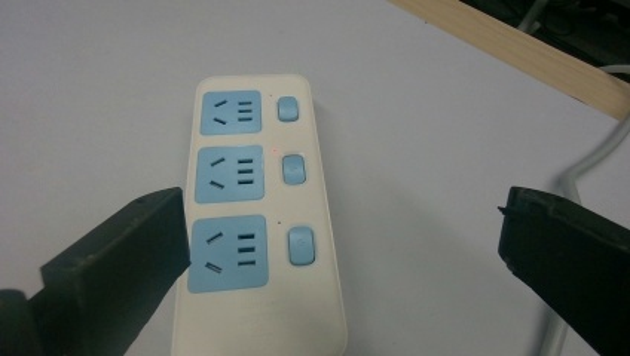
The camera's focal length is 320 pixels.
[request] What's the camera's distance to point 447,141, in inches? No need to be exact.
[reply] 9 in
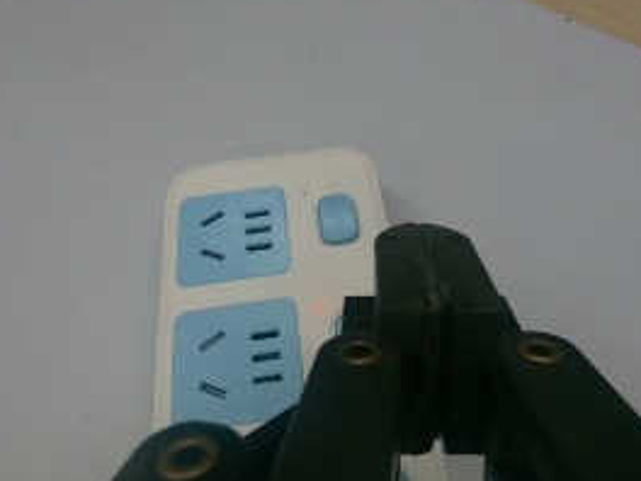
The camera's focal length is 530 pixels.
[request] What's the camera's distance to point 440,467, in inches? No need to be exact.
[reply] 5 in
